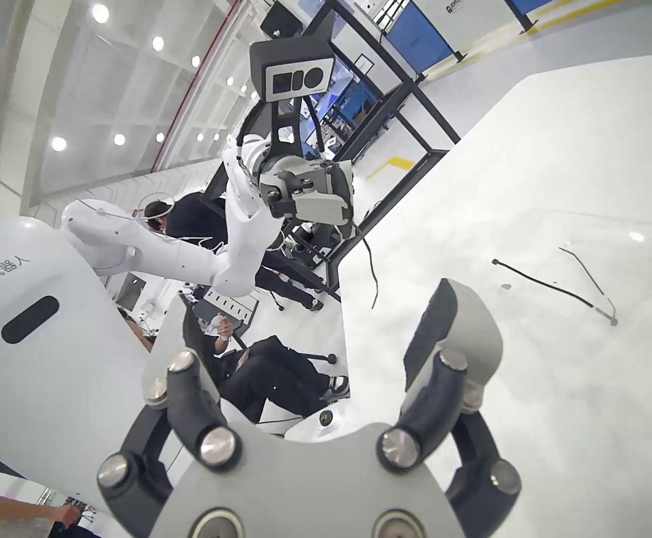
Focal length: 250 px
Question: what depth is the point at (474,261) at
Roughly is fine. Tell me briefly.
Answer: The distance from the camera to the point at (474,261) is 32 centimeters.

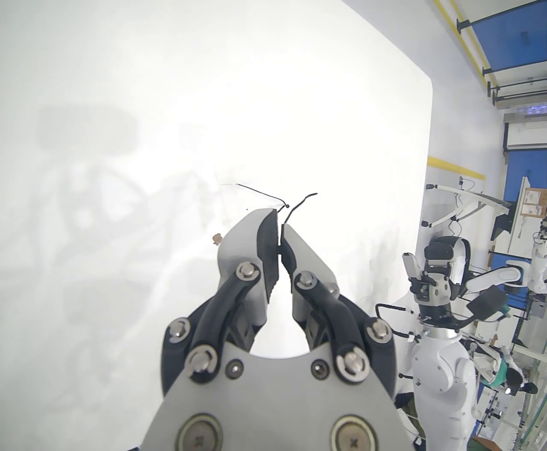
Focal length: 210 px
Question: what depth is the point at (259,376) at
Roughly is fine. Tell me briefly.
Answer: The distance from the camera to the point at (259,376) is 6 centimeters.

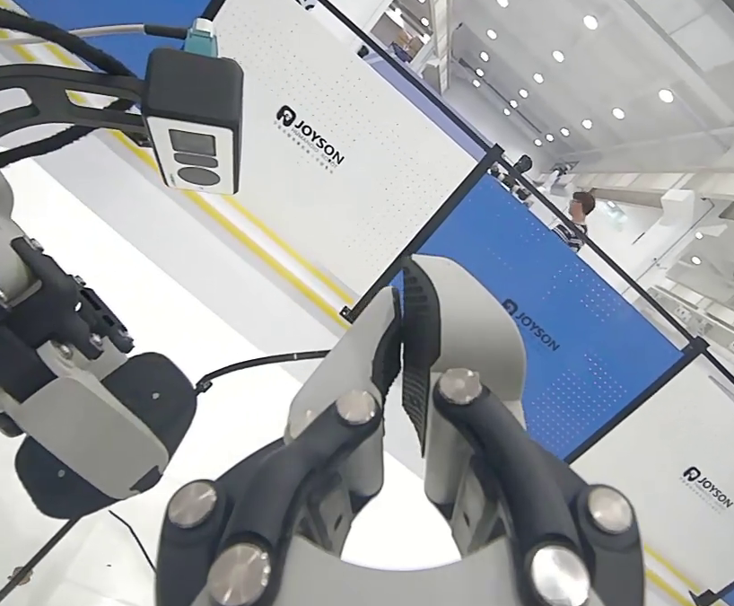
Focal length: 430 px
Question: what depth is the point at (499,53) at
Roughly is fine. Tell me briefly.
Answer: The distance from the camera to the point at (499,53) is 482 centimeters.

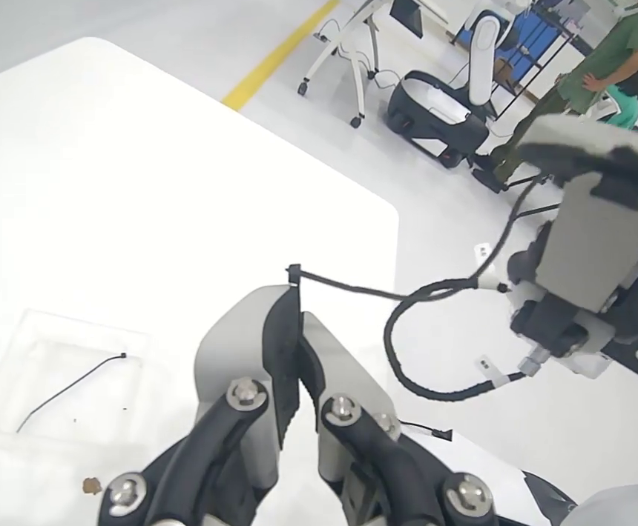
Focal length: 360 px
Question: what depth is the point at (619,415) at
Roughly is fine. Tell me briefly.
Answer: The distance from the camera to the point at (619,415) is 198 centimeters.

